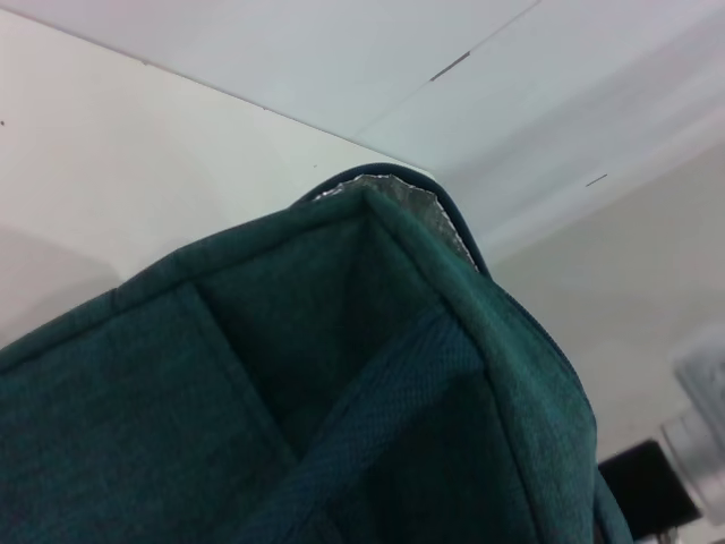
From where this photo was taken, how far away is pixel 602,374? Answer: 1471 mm
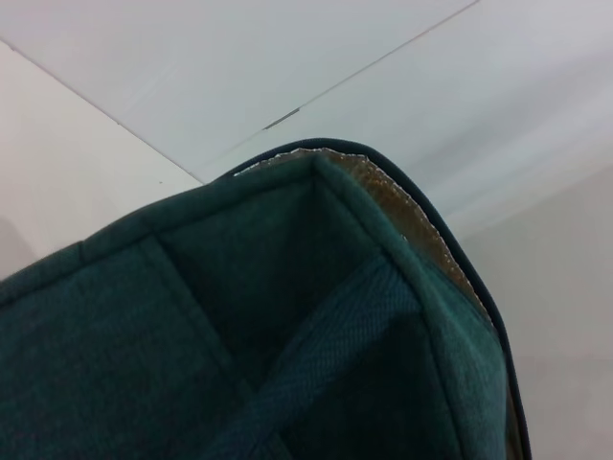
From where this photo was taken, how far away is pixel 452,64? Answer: 634 mm
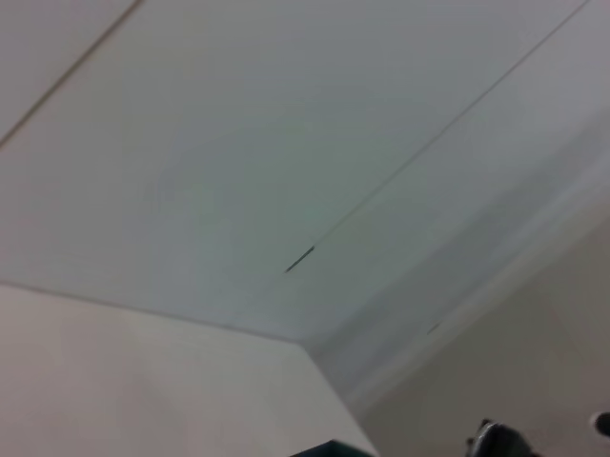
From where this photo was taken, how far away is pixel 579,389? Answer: 1369 mm
